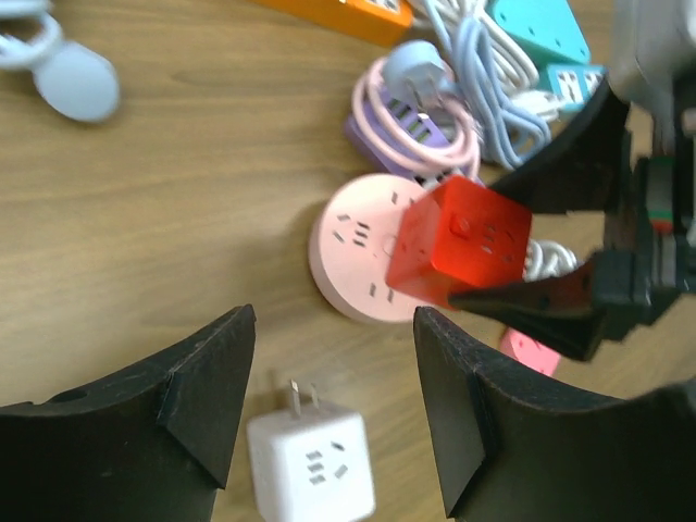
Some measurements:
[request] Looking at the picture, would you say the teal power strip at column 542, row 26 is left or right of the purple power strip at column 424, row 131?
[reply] Right
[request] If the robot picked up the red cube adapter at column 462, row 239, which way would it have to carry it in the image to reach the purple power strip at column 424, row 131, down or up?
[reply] Up
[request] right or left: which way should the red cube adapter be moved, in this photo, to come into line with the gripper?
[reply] Left
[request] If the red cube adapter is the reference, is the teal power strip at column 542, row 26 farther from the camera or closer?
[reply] Farther
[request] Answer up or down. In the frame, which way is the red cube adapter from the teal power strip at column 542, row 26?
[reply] Down
